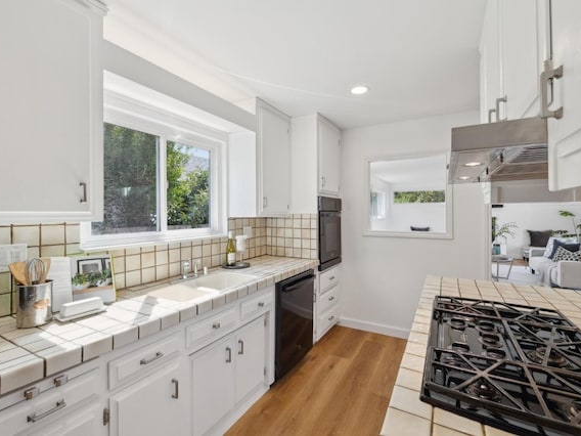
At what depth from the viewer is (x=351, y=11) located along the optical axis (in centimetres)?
135

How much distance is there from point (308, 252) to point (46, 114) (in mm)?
2144

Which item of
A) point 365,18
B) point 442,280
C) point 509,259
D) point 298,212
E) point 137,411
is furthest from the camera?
point 509,259

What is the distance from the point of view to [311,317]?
2522 millimetres

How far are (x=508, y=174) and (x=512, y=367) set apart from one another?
79 centimetres

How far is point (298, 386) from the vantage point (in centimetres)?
216

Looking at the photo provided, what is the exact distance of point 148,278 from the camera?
72.4 inches

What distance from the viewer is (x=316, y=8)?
1.34 metres

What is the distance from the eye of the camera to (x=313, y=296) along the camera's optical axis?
2.59 metres

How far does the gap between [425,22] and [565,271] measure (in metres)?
4.11

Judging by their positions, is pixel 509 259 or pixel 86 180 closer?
pixel 86 180

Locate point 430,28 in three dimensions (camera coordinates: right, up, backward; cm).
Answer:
(74, 100, -147)

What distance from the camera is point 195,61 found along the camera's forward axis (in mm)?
1813

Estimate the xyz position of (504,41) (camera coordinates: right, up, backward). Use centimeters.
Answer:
(77, 63, -99)

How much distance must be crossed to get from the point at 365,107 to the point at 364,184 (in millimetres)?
867

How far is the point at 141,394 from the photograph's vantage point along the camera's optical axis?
1.20 meters

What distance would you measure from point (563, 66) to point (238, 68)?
5.85 ft

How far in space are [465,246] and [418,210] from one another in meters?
1.40

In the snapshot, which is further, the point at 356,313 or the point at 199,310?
the point at 356,313

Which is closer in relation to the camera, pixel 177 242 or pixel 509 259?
pixel 177 242

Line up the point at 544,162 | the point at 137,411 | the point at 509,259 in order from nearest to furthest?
the point at 544,162 → the point at 137,411 → the point at 509,259

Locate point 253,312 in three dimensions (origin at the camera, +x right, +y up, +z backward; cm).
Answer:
(-24, -62, -184)

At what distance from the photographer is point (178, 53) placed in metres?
1.72
